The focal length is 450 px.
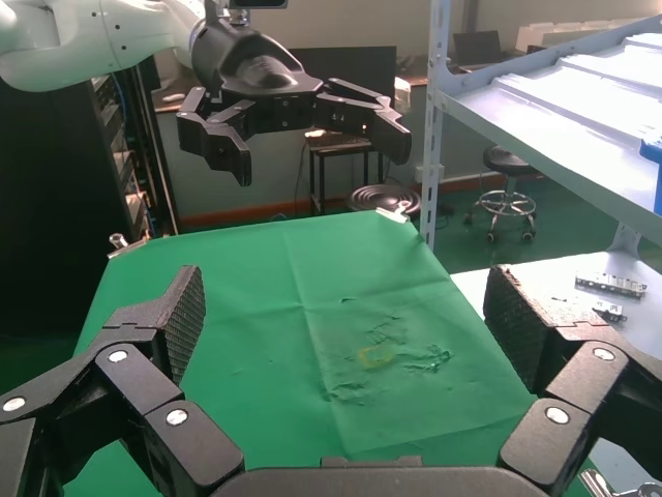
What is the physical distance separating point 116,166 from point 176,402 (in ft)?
5.81

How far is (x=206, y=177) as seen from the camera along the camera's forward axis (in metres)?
2.63

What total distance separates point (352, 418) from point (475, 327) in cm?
23.6

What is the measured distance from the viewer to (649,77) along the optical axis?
1.908ft

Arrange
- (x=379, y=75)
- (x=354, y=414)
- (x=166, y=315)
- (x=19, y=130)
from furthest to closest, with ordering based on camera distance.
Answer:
(x=379, y=75) → (x=19, y=130) → (x=354, y=414) → (x=166, y=315)

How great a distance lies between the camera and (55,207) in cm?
163.5

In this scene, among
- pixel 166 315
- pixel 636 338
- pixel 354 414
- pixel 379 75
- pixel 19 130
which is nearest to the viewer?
pixel 166 315

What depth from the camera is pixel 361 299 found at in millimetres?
709

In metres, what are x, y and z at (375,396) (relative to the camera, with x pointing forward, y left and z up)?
(0.553, -0.055, -0.181)

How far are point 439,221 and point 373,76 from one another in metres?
0.91

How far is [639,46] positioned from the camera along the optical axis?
68.2 centimetres

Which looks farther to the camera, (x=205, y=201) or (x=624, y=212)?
(x=205, y=201)

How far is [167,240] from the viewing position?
0.89 m

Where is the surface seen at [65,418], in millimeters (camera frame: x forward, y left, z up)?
(88, 53, -34)

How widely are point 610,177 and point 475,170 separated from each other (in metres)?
2.63

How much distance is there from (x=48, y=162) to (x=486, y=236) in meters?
2.07

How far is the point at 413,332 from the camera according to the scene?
2.117ft

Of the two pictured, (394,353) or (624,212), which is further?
(394,353)

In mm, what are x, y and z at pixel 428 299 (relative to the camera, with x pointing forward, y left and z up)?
(704, -151, -80)

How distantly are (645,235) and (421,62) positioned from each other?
7.995ft

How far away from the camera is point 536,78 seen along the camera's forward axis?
0.67 meters

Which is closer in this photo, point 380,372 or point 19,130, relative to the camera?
point 380,372

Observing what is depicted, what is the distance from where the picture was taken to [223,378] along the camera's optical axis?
583mm
